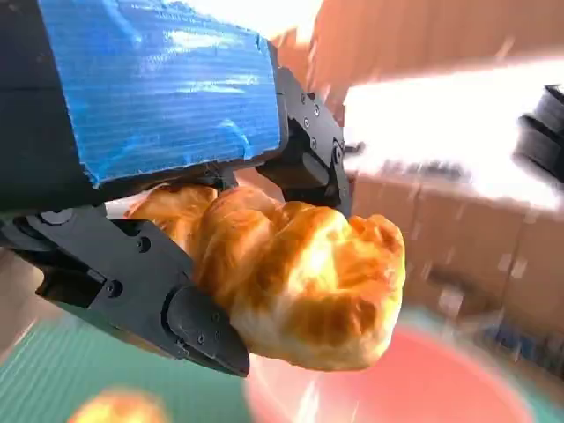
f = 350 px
Of the spot at <56, 349> and the spot at <325, 65>, the one farther from the camera is the spot at <325, 65>.
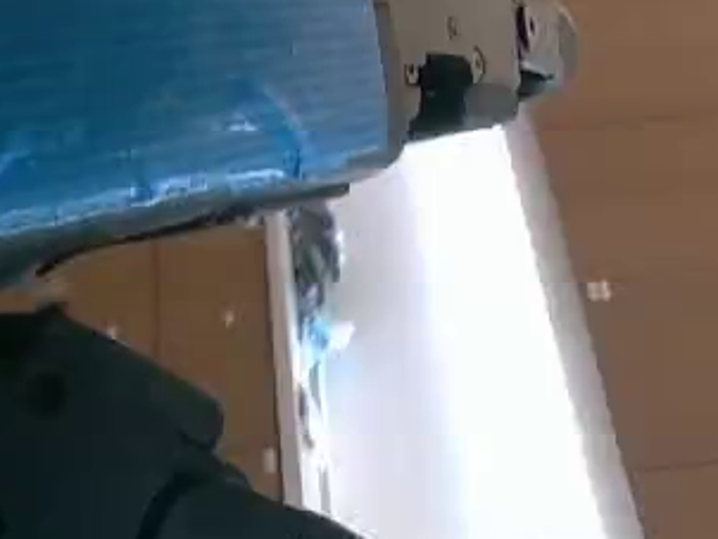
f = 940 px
Of the spot at <578, 419> and the spot at <310, 274>, the one farther from the camera is the spot at <310, 274>.
